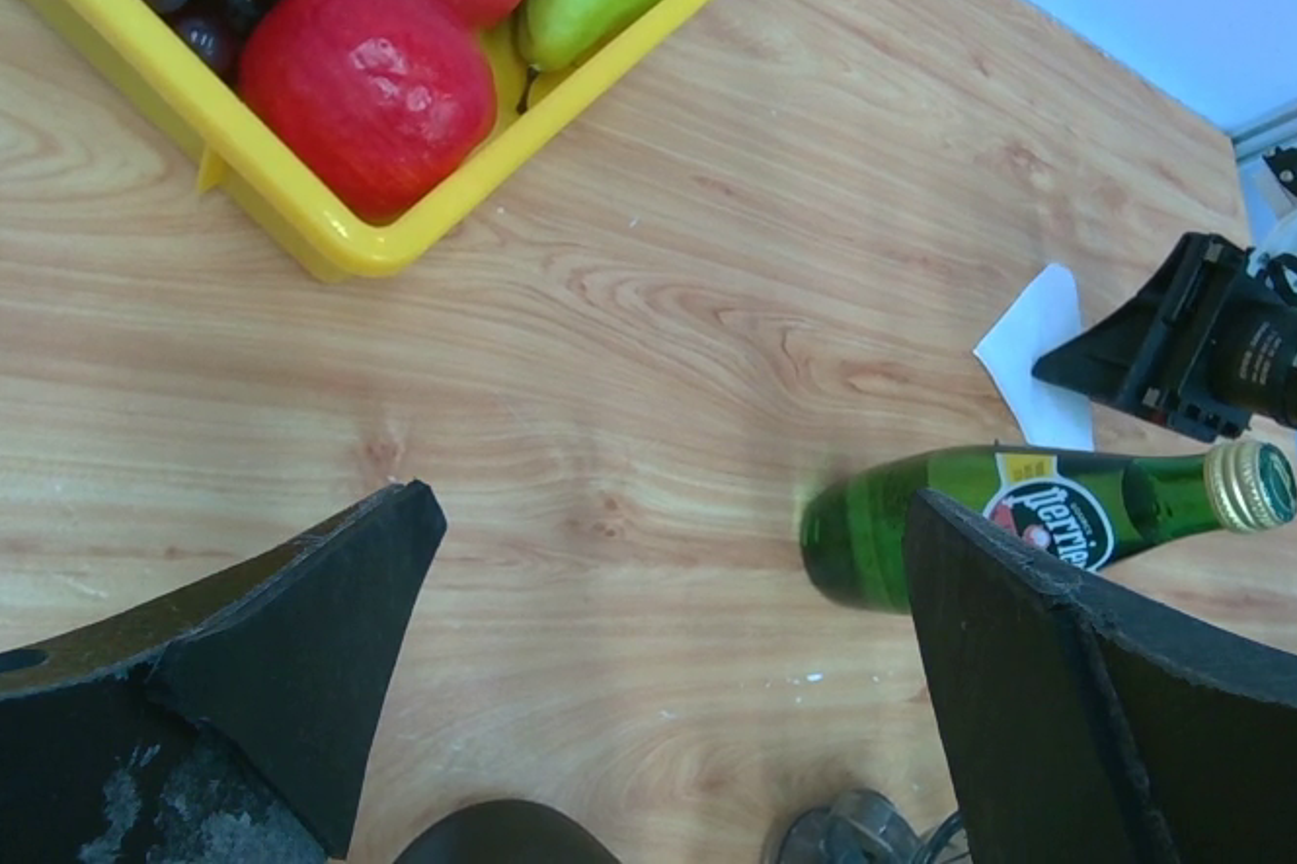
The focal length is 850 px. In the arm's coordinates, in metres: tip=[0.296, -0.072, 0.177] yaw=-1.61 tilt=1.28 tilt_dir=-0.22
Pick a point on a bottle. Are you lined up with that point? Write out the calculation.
Bottle: pixel (1091, 504)
Going straight down, the gripper lands at: (396, 595)
Offset right in the picture ≈ 0.196 m
Offset up in the picture ≈ 0.032 m
Picture right, in the arm's axes = (cos(yaw), sin(yaw)) = (cos(-1.61), sin(-1.61)) = (-0.039, -0.999)
Picture up, in the arm's axes = (-sin(yaw), cos(yaw)) = (0.999, -0.039)
Move = offset right × picture right + offset up × picture up = 0.196 × (-0.039, -0.999) + 0.032 × (0.999, -0.039) = (0.024, -0.197) m
Goal = tip + move = (0.296, -0.072) + (0.024, -0.197) = (0.320, -0.269) m
Distance to move = √(0.024² + (-0.197)²) = 0.198 m
Lined up (within 0.02 m)? 0.198 ≥ 0.02, so no
